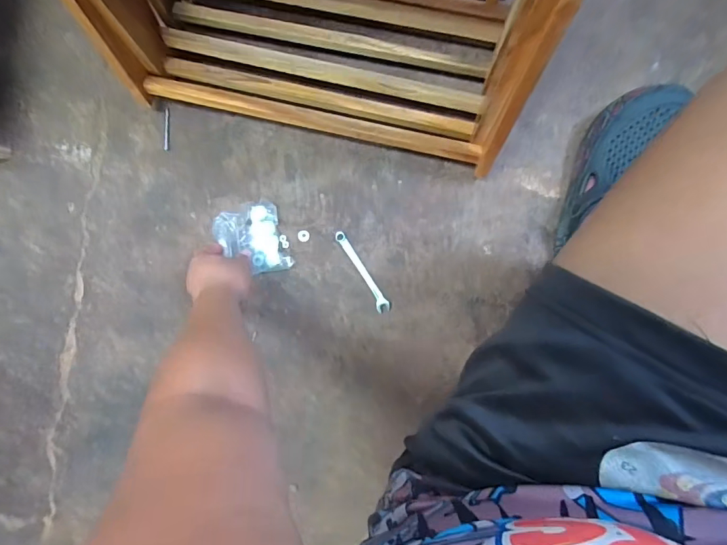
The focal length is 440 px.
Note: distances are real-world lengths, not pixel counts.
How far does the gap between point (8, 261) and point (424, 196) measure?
2.328 feet

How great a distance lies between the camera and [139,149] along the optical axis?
27.81 inches

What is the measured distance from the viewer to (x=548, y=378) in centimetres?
25.1

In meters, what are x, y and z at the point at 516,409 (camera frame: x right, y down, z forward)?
(0.093, 0.084, 0.266)

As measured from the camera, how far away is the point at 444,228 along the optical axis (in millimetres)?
669

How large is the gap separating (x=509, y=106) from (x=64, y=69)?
0.693 m

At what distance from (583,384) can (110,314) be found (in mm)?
733

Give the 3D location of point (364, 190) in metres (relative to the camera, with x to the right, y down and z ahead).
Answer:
(0.001, -0.128, 0.677)

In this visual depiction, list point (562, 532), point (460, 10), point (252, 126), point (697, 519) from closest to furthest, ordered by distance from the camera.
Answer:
point (562, 532), point (697, 519), point (460, 10), point (252, 126)

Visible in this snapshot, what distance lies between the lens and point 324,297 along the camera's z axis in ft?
2.286

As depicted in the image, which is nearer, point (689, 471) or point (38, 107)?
point (689, 471)

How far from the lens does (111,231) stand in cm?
72.8

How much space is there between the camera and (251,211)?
26.80 inches

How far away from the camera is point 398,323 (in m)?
0.685

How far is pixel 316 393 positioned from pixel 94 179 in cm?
50.8

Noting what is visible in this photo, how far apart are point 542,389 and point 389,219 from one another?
454 mm

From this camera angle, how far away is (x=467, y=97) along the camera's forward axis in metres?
0.598

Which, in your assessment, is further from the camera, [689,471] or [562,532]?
[689,471]

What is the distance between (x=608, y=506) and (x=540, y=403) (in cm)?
5.8

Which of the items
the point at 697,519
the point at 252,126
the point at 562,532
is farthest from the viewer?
the point at 252,126

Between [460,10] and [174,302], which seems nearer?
[460,10]

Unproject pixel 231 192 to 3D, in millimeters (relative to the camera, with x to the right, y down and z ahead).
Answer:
(-213, -129, 702)

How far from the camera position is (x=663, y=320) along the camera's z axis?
0.685 feet
